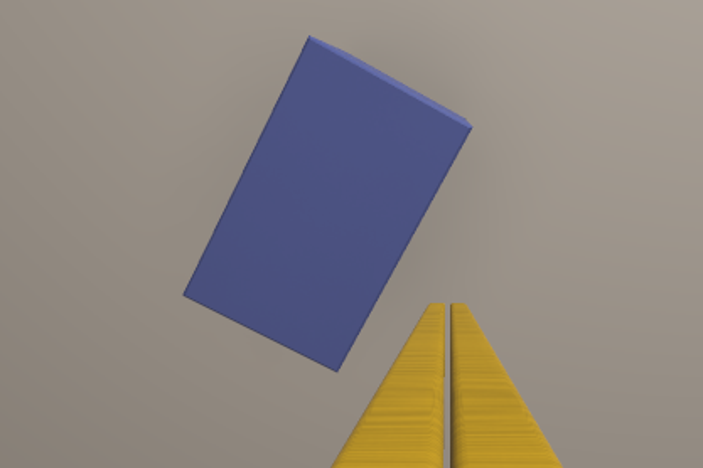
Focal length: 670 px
<question>Relative to the gripper, how far over to the left or right is the block located at (x=326, y=204)?</question>
<answer>About 29 mm to the left.</answer>
<question>How far must I push the gripper forward so the fingertips line up with the block located at (x=326, y=204)?</question>
<answer>I'd say 36 mm.</answer>
<question>In the wrist camera image, what side-to-side and up-down translation aligns the tool tip with the point at (x=644, y=47)?</question>
<answer>The move is 63 mm to the right and 51 mm up.</answer>
<question>How far should the end effector advance along its axis to be level with the point at (x=644, y=47)?</question>
<answer>I'd say 100 mm.</answer>
<question>Say whether I should move up or down, in my camera's view, to point at the block located at (x=326, y=204).</question>
<answer>Shift up.</answer>
